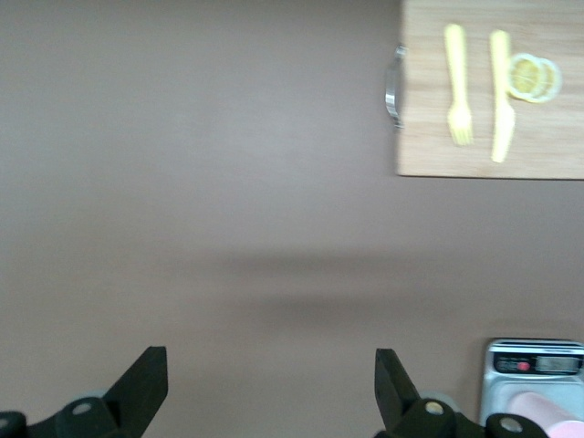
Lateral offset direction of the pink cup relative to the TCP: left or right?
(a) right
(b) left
(a)
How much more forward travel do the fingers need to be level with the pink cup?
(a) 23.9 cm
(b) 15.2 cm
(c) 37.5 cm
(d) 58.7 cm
(a)
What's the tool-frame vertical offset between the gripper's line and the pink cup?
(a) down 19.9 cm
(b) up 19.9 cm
(a)
